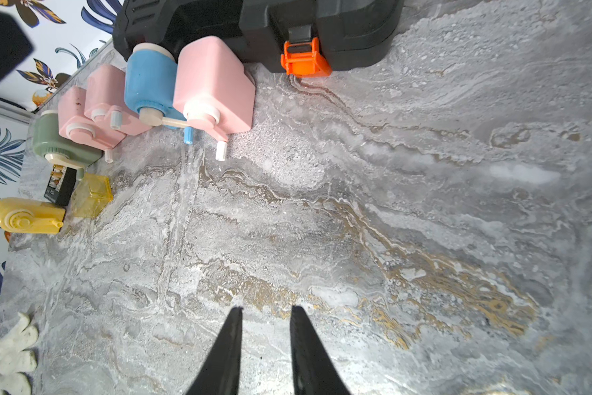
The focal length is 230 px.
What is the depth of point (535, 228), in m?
0.148
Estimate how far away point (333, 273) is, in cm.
20.0
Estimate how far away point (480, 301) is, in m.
0.153
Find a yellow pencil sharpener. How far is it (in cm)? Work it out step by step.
Location: (28, 217)
Endpoints: (25, 233), (29, 199)
Apparent size = √((29 − 25)² + (233 − 199)²) = 34 px
Physical size ≈ 5.9 cm
Depth = focal length × physical size ÷ apparent size = 230 × 5.9 ÷ 34 = 39.9 cm
